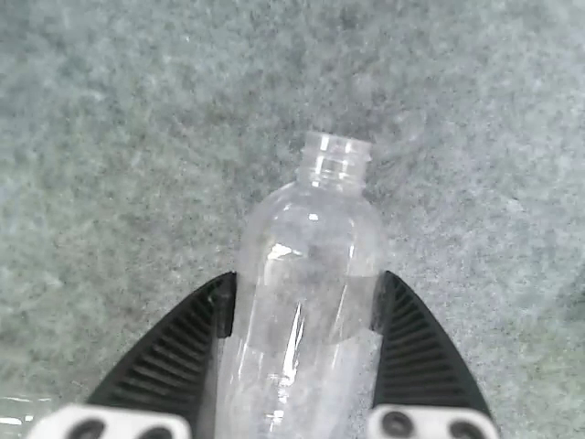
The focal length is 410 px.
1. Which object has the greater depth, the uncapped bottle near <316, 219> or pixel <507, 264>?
Pixel <507, 264> lies farther out.
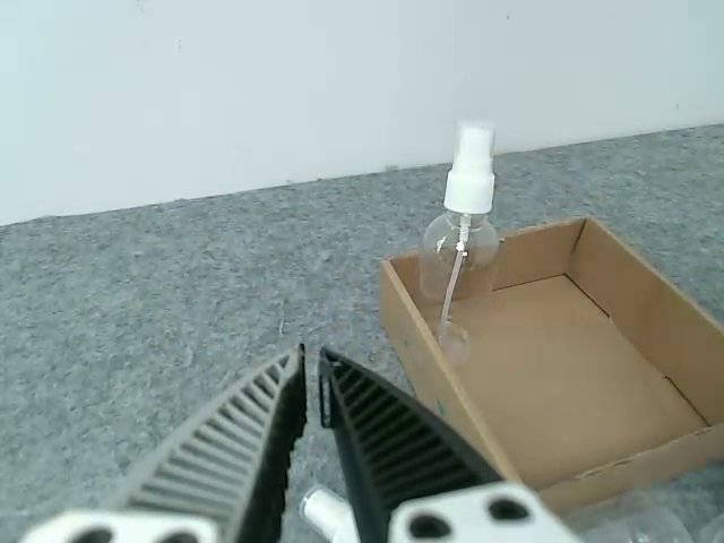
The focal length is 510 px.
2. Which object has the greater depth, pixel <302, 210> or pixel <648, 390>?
Pixel <302, 210> lies farther out.
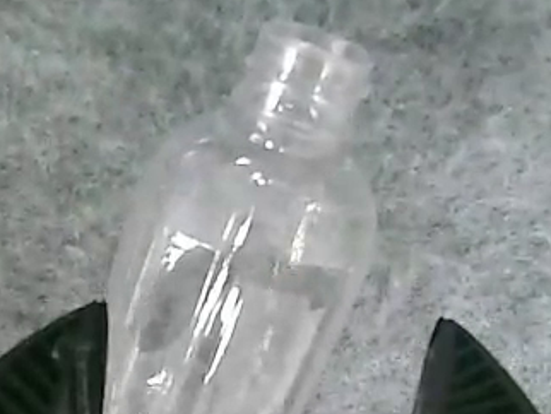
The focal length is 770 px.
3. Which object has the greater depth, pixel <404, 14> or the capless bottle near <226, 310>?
The capless bottle near <226, 310> lies farther out.
